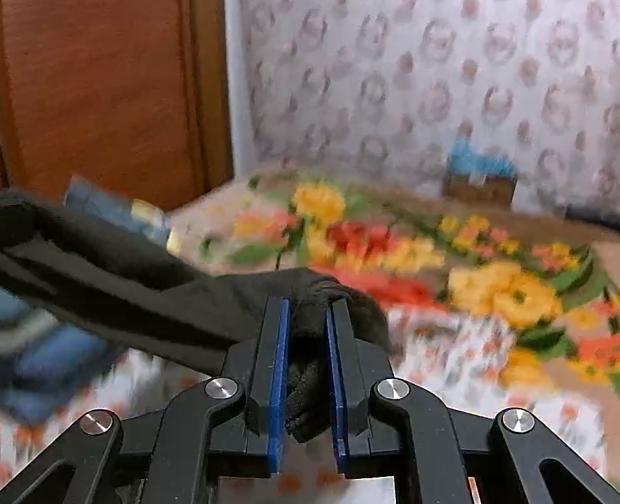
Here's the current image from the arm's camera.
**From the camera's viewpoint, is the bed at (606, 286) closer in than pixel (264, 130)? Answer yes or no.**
yes

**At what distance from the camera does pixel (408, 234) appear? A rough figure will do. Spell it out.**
one hundred twenty-one centimetres

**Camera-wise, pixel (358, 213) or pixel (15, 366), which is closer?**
pixel (15, 366)

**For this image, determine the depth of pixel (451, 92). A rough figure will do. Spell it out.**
one hundred eighty-two centimetres

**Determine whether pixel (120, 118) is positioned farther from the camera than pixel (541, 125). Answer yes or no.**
no

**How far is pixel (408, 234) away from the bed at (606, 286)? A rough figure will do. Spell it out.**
sixty-two centimetres

